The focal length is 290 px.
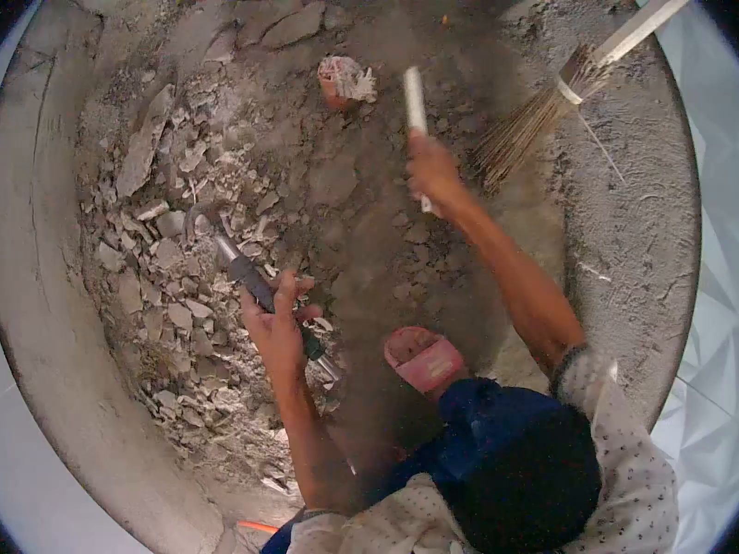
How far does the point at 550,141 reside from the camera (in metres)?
0.432

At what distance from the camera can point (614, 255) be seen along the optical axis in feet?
1.112

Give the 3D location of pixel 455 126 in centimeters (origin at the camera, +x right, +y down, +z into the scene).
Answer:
(14.8, -25.7, 42.2)

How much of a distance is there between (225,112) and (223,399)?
21.54 inches

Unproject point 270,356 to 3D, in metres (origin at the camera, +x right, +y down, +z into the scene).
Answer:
(-0.110, 0.088, 0.296)

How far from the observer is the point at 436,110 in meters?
0.412

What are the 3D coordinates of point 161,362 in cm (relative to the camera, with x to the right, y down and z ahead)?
(-44.3, 18.2, 46.9)

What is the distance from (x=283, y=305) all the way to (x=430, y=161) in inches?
10.38

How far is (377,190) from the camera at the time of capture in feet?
1.448

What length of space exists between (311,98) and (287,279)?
310 mm

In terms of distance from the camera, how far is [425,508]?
201 millimetres

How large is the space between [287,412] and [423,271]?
302mm

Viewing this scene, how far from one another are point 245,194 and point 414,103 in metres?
0.301

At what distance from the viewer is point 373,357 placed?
49.9 centimetres

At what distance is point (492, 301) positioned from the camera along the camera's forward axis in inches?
19.34

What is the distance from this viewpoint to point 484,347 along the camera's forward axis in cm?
50.7

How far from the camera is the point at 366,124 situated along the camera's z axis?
0.417 metres
